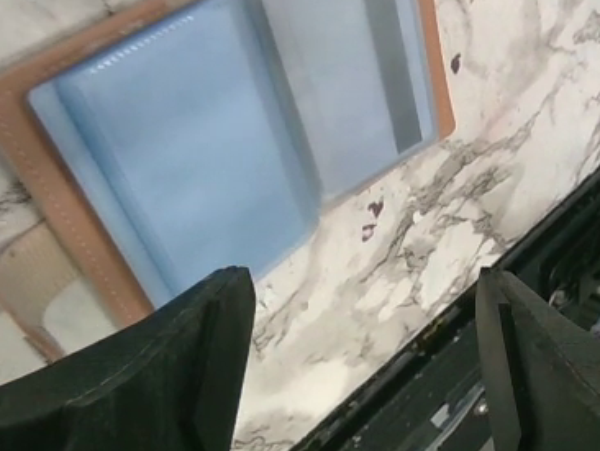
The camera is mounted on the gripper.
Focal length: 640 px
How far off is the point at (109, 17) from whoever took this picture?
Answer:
About 18.5 centimetres.
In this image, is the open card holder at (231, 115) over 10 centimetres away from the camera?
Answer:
Yes.
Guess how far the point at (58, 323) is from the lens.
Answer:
About 20.6 centimetres.
